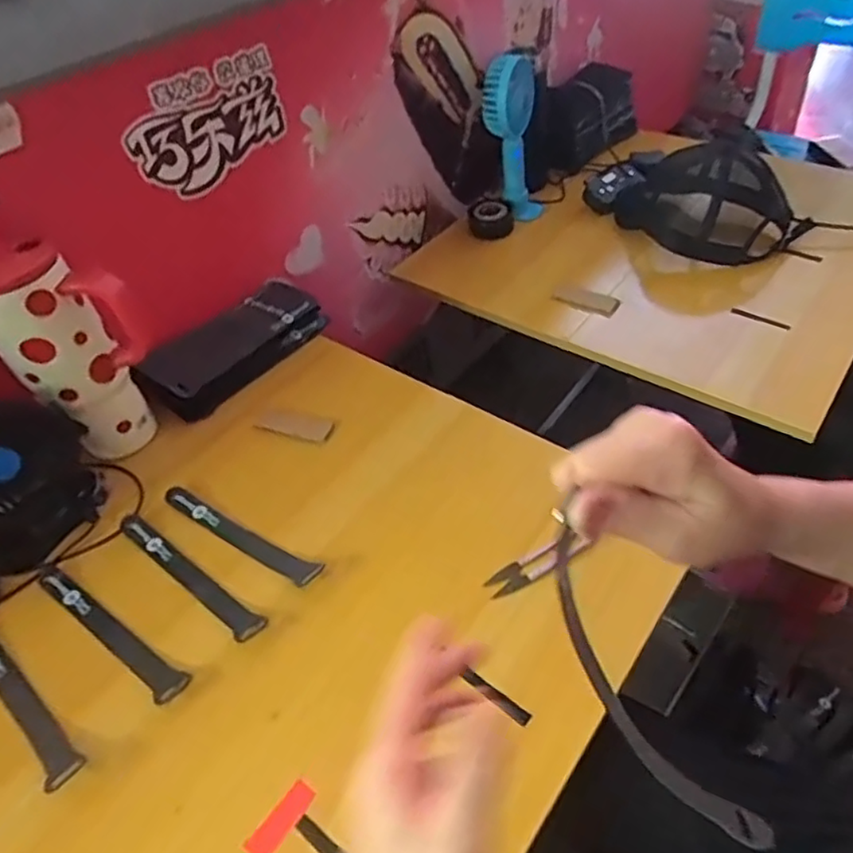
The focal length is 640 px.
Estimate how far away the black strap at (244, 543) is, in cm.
57.1
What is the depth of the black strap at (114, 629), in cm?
51.7
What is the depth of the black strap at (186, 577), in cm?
54.8
